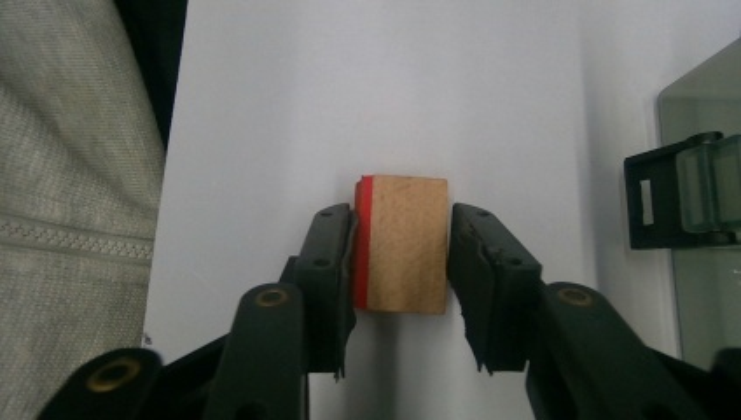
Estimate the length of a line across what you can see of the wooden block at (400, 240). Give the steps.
True span: about 3.4 cm
Edge pixels: (399, 310), (402, 177)
Span in pixels = sqrt((402 - 399)^2 + (310 - 177)^2) = 133 px
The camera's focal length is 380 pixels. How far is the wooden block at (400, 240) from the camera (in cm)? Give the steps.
Depth = focal length * true span / span in pixels = 380 * 3.4 / 133 = 9.7 cm
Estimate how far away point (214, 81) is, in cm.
12.3
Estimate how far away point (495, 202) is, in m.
0.115
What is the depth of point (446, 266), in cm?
9.1
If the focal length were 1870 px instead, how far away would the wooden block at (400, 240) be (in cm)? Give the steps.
Depth = focal length * true span / span in pixels = 1870 * 3.4 / 133 = 47.8 cm
